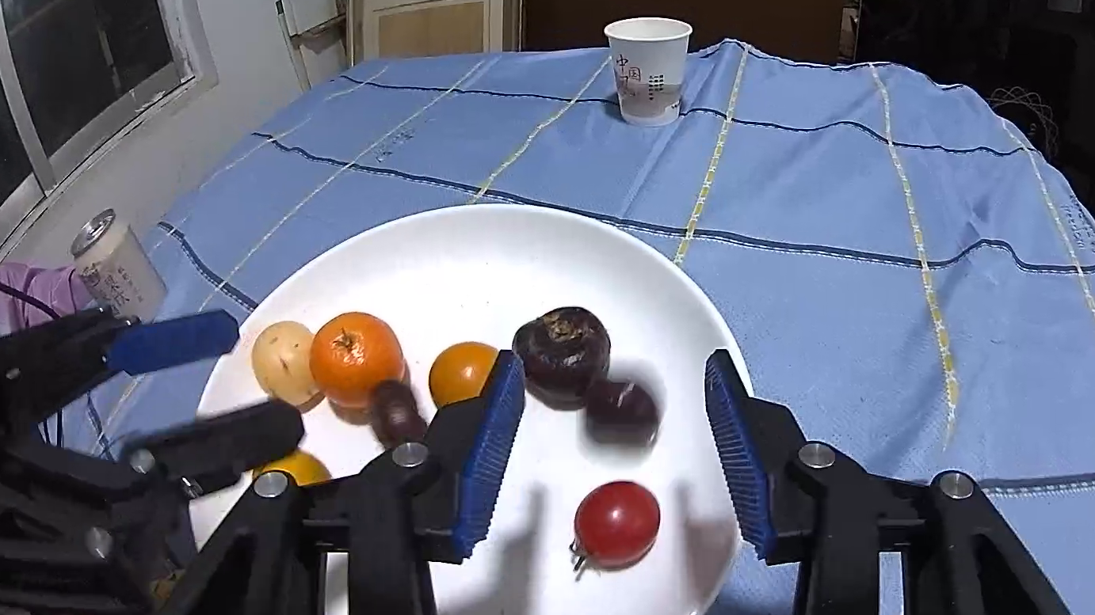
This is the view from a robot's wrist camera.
The glossy dark round fruit at 623,416 is how far from the camera? Tell me briefly.
About 6.9 inches.

What depth would a depth sensor at the camera report for the small dark fruit at 395,416? Tell me briefly.
The small dark fruit at 395,416 sits about 6.3 inches away.

To grasp the glossy dark round fruit at 623,416, what opening width is needed? Tell me briefly.
Just about 1.1 inches.

which is deeper the red tomato at 619,516 or the larger dark fruit at 562,348
Tell me briefly.
Farther: the larger dark fruit

